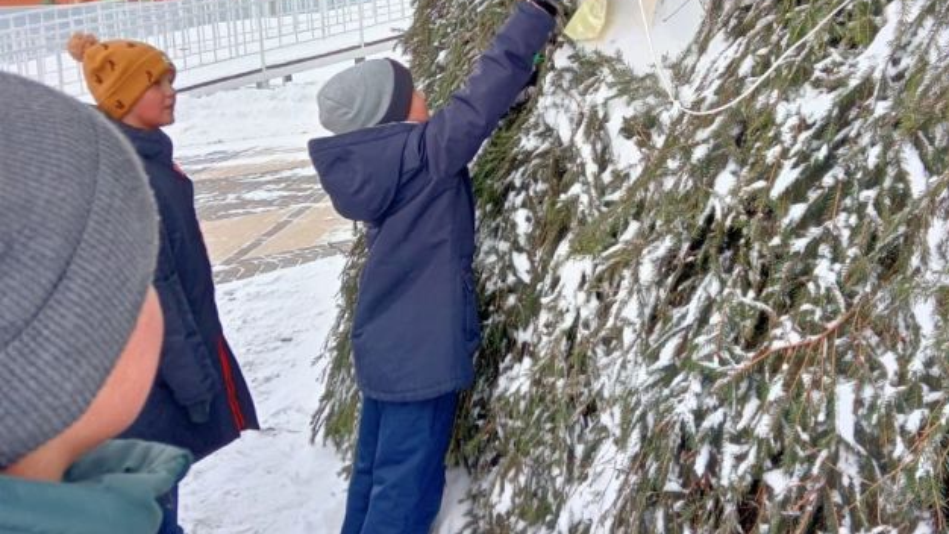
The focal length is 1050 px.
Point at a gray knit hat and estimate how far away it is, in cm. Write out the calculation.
Pixel: (366, 96)
Edges: (319, 114), (411, 78)
Size in pixels = √((411 − 319)² + (114 − 78)²) = 99 px
Actual size ≈ 20.2 cm
Distance = focal length × actual size ÷ size in pixels = 1050 × 20.2 ÷ 99 = 214.2 cm
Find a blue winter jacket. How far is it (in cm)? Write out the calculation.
Pixel: (423, 223)
Edges: (381, 399), (520, 2)
Size in pixels = √((520 − 381)² + (399 − 2)²) = 421 px
Actual size ≈ 85.0 cm
Distance = focal length × actual size ÷ size in pixels = 1050 × 85.0 ÷ 421 = 212.0 cm
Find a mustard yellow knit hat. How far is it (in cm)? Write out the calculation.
Pixel: (119, 70)
Edges: (68, 55), (172, 76)
Size in pixels = √((172 − 68)² + (76 − 55)²) = 106 px
Actual size ≈ 23.1 cm
Distance = focal length × actual size ÷ size in pixels = 1050 × 23.1 ÷ 106 = 228.8 cm
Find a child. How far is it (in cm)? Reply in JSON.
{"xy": [413, 302], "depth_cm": 215.1}
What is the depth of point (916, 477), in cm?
124.7
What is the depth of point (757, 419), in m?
1.424
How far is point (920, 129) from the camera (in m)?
1.367
